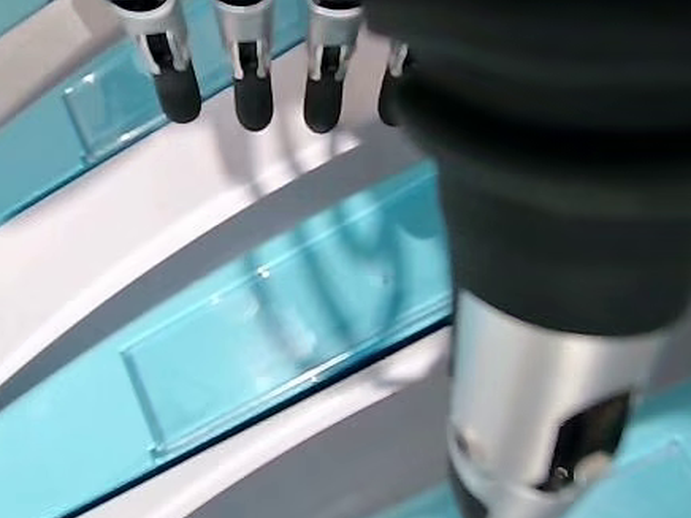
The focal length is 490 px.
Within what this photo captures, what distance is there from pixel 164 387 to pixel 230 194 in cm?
8.3

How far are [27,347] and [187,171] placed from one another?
0.10m

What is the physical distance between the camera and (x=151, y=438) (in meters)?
0.16

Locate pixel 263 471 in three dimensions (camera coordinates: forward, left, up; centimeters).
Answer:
(15.7, 2.7, -7.1)

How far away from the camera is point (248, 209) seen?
19.6cm

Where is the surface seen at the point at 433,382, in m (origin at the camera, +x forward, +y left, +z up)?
(0.156, -0.027, -0.039)

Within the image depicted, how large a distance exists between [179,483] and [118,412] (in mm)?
35

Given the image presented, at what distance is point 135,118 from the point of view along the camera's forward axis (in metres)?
0.23

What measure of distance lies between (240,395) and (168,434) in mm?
30

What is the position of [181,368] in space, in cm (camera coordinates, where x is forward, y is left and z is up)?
(16.6, 5.9, -3.9)

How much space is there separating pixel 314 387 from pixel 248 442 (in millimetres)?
30

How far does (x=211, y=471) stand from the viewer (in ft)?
0.52

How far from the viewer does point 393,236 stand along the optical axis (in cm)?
16.5

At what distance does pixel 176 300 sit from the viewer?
171 millimetres

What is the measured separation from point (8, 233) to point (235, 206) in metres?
0.12

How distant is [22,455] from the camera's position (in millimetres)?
170

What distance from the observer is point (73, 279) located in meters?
0.20

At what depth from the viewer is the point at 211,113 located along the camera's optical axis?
21.5cm
